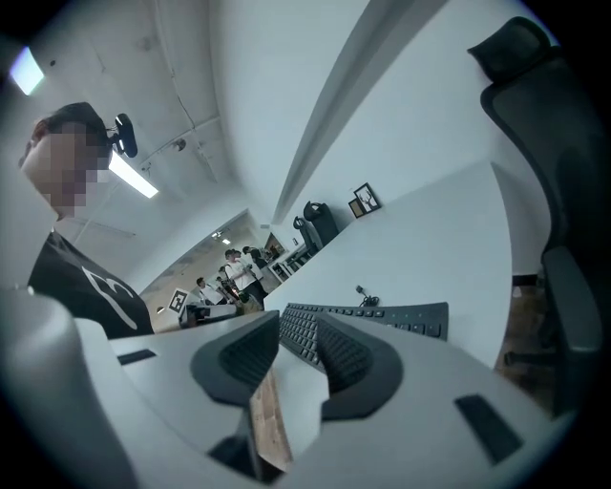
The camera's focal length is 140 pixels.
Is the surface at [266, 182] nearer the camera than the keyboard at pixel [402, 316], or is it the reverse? keyboard at pixel [402, 316]
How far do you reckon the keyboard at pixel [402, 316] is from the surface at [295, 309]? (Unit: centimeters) 31.1
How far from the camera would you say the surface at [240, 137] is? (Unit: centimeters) 149.6
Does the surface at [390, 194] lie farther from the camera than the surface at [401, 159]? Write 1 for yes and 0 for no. 1
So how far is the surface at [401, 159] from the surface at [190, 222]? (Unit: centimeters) 364.0
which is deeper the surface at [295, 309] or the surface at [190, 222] surface at [190, 222]
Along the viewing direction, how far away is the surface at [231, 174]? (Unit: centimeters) 305.0
